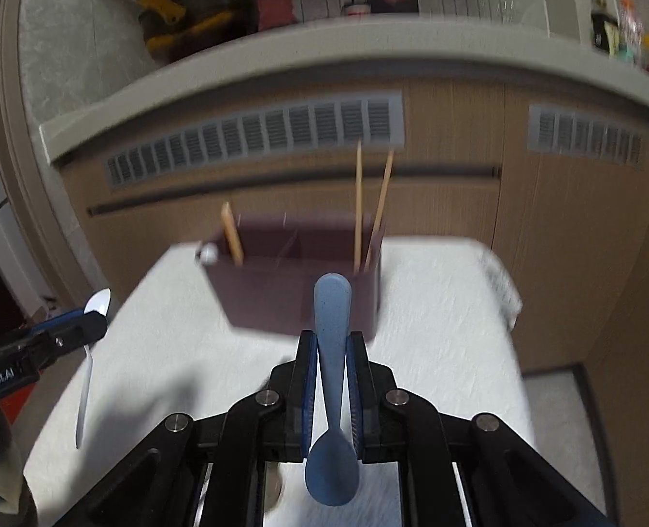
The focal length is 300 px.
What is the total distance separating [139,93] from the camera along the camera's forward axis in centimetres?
36.0

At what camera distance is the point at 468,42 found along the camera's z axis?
0.26m

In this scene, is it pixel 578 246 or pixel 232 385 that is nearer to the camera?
pixel 232 385

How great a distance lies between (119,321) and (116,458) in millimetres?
233

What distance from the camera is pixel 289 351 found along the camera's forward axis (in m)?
0.30

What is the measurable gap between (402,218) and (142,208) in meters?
0.51

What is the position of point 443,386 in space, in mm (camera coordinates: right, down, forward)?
(109, 114, 242)

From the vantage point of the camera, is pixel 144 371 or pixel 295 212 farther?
pixel 295 212

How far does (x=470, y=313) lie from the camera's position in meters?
0.31

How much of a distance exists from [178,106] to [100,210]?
36.3 cm

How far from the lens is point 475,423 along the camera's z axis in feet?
0.21

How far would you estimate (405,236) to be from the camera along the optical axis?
0.46 metres

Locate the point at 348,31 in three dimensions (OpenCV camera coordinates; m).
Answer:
(0.028, -0.287, 0.285)

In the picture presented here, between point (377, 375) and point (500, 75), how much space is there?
0.42m

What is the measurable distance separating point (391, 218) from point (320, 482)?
40.6 centimetres

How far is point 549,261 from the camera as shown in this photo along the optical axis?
434mm

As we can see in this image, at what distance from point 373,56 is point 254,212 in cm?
31.1

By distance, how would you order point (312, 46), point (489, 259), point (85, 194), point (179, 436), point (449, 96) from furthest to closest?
point (85, 194)
point (489, 259)
point (449, 96)
point (312, 46)
point (179, 436)

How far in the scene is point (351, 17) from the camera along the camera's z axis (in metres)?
0.63

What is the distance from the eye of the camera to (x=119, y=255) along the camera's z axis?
0.61 metres

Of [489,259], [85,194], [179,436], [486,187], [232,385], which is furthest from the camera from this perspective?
[85,194]

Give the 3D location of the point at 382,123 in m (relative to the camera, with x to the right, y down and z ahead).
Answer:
(0.079, -0.192, 0.372)
